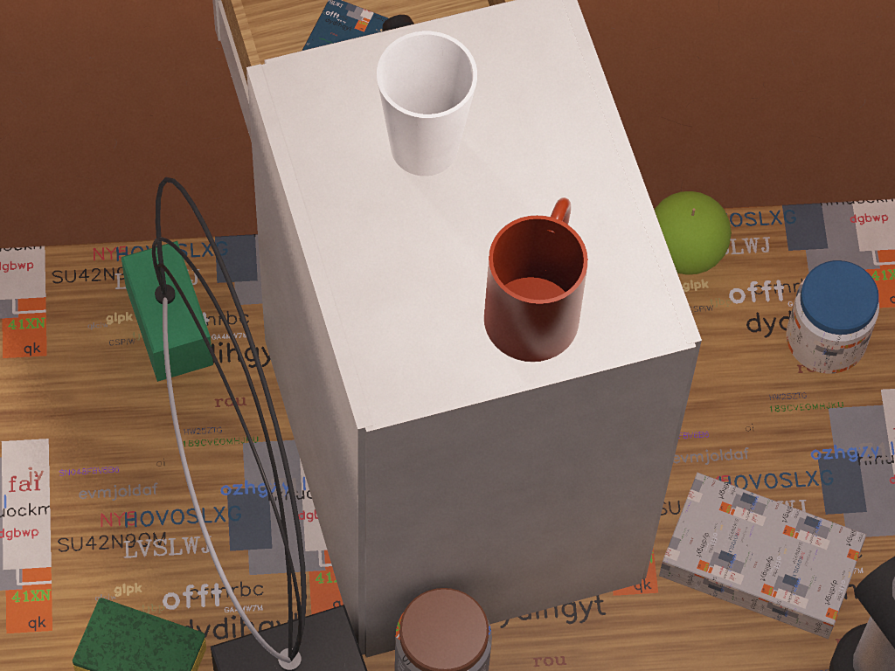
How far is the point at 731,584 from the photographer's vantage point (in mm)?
2639

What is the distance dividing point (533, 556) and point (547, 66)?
17.44 inches

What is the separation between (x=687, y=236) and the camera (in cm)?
275.4

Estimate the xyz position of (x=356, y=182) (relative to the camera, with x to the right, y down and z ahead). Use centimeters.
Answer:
(-7.0, -11.7, 228.9)

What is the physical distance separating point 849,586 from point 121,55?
85.9 centimetres

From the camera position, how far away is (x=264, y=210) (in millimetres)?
2475

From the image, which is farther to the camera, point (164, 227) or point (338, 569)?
point (164, 227)

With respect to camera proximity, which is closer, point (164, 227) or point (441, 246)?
point (441, 246)

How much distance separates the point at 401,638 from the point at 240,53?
50.9cm

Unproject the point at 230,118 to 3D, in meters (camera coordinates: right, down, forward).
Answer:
(-0.218, -0.218, 3.013)

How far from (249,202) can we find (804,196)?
1.976 feet

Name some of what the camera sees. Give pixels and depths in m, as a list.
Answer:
- jar (833, 317): 2.691 m
- box (762, 555): 2.651 m

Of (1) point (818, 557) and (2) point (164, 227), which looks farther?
(2) point (164, 227)

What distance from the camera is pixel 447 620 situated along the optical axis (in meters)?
2.50

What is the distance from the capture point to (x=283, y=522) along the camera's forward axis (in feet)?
8.14

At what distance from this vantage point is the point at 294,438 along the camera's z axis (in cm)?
272.9

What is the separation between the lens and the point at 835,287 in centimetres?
270.4

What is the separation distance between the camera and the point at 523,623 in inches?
104.62
